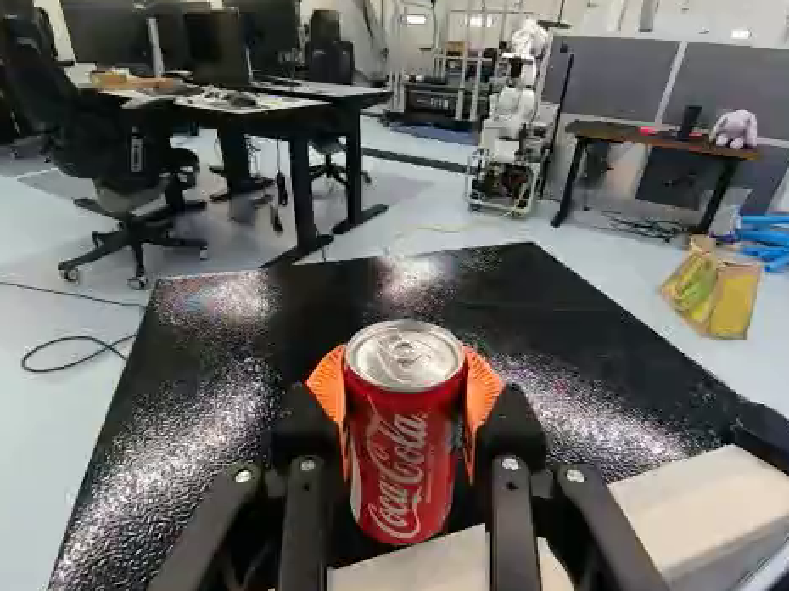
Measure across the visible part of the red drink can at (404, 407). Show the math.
Real span ≈ 11.3 cm
Edges: (404, 320), (404, 544)
Apparent span = 544 − 320 = 224 px
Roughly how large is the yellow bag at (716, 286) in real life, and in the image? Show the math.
Real span ≈ 34.1 cm
Edges: (695, 326), (732, 257)
Apparent span = √((732 − 695)² + (326 − 257)²) = 78 px
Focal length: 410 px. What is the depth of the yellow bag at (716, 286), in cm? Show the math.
Distance = focal length × real span ÷ apparent span = 410 × 34.1 ÷ 78 = 179.2 cm
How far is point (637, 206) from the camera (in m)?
2.99
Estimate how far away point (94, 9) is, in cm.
206.8
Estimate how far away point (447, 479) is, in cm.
19.6
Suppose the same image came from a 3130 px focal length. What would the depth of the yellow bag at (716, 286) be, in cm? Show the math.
Distance = focal length × real span ÷ apparent span = 3130 × 34.1 ÷ 78 = 1368.4 cm
